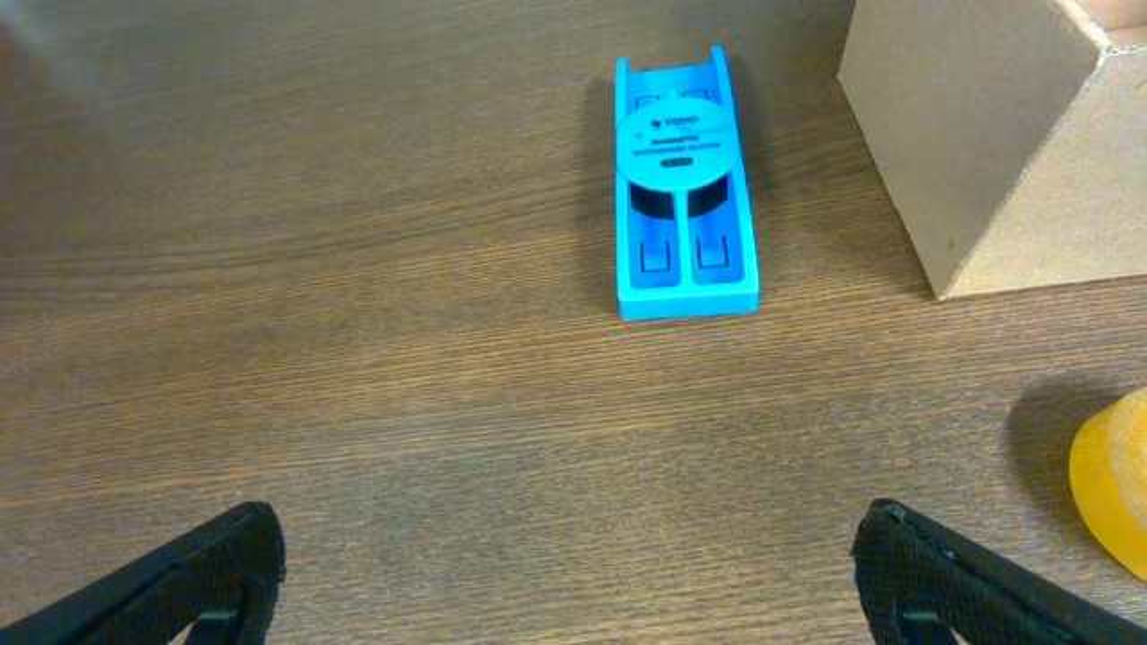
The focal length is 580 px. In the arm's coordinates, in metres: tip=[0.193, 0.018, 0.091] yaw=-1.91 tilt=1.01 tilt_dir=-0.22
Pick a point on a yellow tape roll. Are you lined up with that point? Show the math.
Yellow tape roll: at (1115, 473)
Going straight down, the gripper lands at: (629, 598)
Offset right in the image ≈ 0.139 m
Offset up in the image ≈ 0.029 m
Image right, in the arm's axes = (cos(yaw), sin(yaw)) = (cos(-1.91), sin(-1.91)) = (-0.333, -0.943)
Image up, in the arm's axes = (-sin(yaw), cos(yaw)) = (0.943, -0.333)
Move = offset right · image right + offset up · image up = 0.139 · (-0.333, -0.943) + 0.029 · (0.943, -0.333) = (-0.019, -0.141) m
New position = tip + move = (0.193, 0.018) + (-0.019, -0.141) = (0.174, -0.123) m
Distance to move = √((-0.019)² + (-0.141)²) = 0.142 m
Lined up (within 0.02 m)? 0.142 ≥ 0.02, so no
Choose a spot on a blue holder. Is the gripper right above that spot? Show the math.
Blue holder: at (681, 187)
Going straight down, the gripper lands at: (629, 598)
Offset right in the image ≈ 0.028 m
Offset up in the image ≈ 0.145 m
Image right, in the arm's axes = (cos(yaw), sin(yaw)) = (cos(-1.91), sin(-1.91)) = (-0.333, -0.943)
Image up, in the arm's axes = (-sin(yaw), cos(yaw)) = (0.943, -0.333)
Move = offset right · image right + offset up · image up = 0.028 · (-0.333, -0.943) + 0.145 · (0.943, -0.333) = (0.127, -0.075) m
New position = tip + move = (0.193, 0.018) + (0.127, -0.075) = (0.320, -0.057) m
Distance to move = √(0.127² + (-0.075)²) = 0.147 m
Lined up (within 0.02 m)? 0.147 ≥ 0.02, so no
